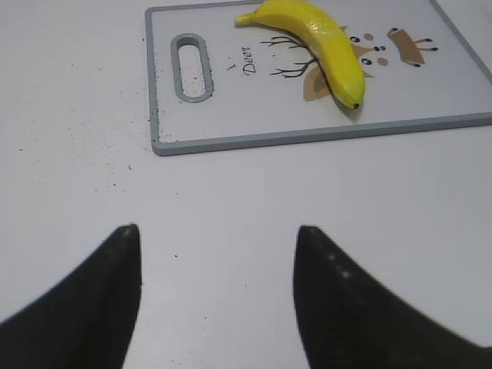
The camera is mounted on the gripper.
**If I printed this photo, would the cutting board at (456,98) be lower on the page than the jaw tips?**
no

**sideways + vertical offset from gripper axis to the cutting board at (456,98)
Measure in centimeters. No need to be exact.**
right by 24cm and down by 4cm

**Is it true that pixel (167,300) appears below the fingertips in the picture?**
yes

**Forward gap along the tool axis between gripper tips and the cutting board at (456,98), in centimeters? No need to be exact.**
33cm

